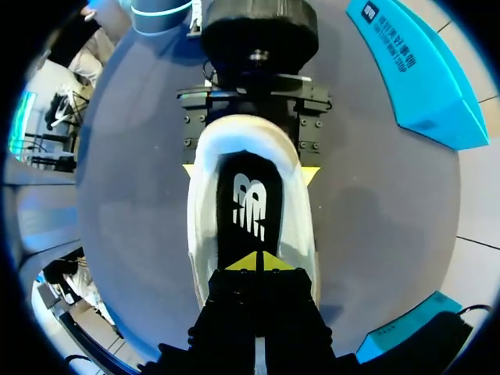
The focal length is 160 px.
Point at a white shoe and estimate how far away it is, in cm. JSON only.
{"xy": [248, 206], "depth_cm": 14.2}
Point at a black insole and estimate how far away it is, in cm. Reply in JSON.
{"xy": [251, 183], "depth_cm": 13.9}
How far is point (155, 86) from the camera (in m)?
0.181
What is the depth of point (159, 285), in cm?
18.9
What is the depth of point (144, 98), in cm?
18.1
